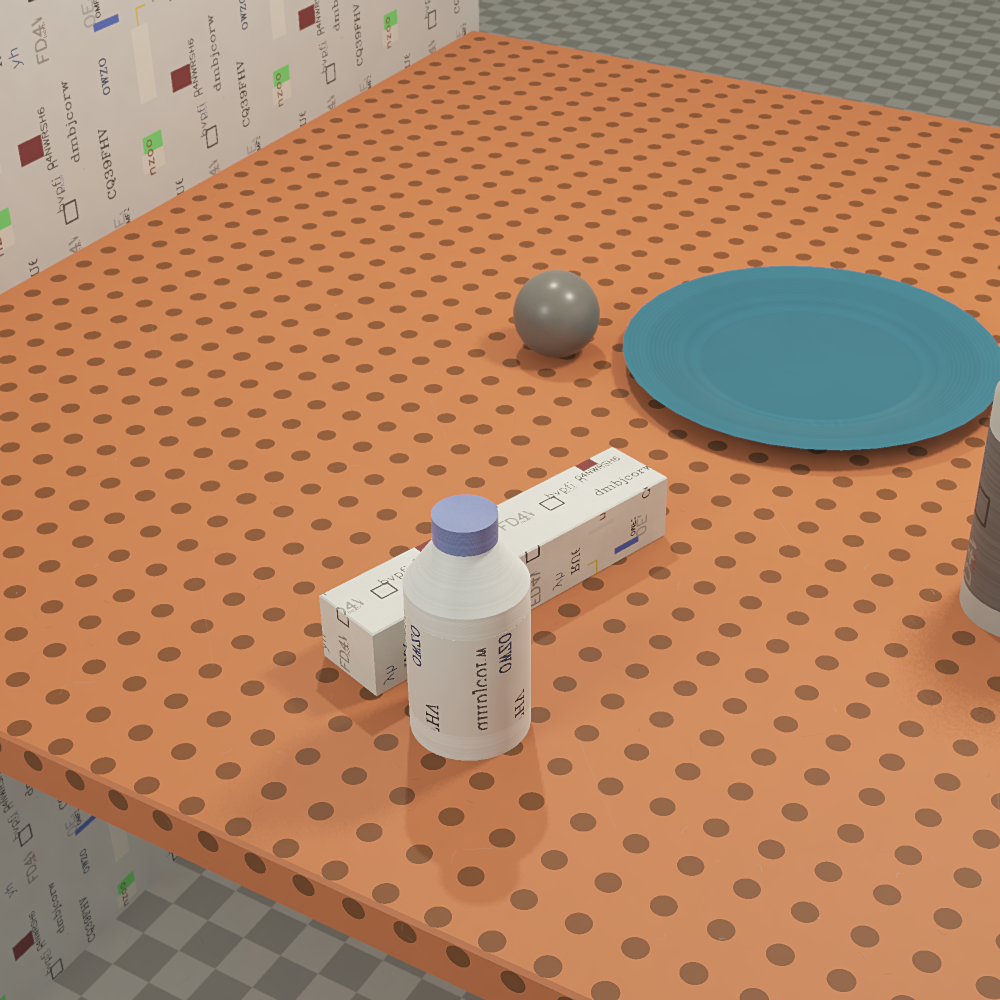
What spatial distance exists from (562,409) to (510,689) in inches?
12.42

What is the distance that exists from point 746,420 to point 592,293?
0.462 feet

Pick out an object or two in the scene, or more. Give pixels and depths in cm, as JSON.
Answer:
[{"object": "bottle", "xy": [468, 635], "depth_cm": 75.7}, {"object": "ball", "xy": [556, 313], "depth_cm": 107.9}]

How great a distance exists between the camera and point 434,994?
1.48m

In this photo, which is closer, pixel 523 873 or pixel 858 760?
pixel 523 873

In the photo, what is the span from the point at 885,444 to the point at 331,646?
35.9 cm

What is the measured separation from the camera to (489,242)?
126.3 centimetres

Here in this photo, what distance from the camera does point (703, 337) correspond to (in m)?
1.13

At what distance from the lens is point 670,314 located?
1.14 meters

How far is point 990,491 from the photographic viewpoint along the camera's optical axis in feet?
2.76

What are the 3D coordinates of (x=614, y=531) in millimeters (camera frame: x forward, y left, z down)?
(914, -62, 17)

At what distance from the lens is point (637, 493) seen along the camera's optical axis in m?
0.91

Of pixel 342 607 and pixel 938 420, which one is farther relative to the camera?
pixel 938 420

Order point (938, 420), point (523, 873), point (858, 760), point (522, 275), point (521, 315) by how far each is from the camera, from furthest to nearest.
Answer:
point (522, 275) > point (521, 315) > point (938, 420) > point (858, 760) > point (523, 873)

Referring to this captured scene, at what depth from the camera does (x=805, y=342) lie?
3.681 ft

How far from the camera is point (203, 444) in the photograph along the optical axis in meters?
1.03

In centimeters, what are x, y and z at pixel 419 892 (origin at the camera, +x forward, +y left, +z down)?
(73.0, 3.5, 16.9)

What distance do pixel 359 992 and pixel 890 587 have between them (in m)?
0.76
